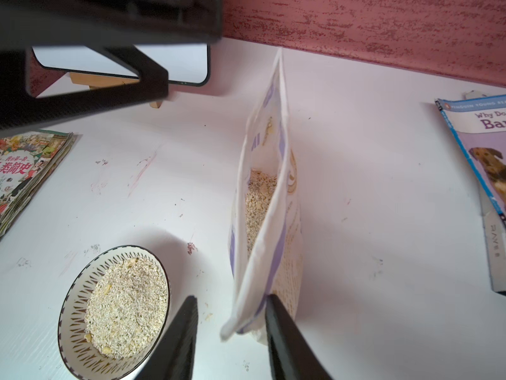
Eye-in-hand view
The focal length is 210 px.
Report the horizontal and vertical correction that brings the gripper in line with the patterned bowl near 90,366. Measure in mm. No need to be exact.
131 left, then 142 down

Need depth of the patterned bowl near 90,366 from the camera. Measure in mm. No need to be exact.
200

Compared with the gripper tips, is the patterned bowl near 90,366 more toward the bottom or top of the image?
bottom

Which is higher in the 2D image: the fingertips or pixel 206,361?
the fingertips

